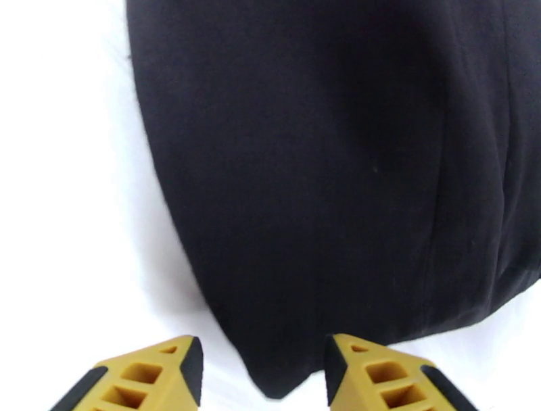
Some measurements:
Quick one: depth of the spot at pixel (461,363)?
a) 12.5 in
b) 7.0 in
b)
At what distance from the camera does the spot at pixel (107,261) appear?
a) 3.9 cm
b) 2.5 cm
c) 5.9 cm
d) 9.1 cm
d)
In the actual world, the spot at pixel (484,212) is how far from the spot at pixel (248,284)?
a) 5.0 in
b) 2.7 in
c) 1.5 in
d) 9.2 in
a)
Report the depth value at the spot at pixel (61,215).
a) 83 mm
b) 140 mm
a)
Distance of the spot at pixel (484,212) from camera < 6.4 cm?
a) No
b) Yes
a)
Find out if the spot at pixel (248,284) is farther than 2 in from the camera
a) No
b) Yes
b)
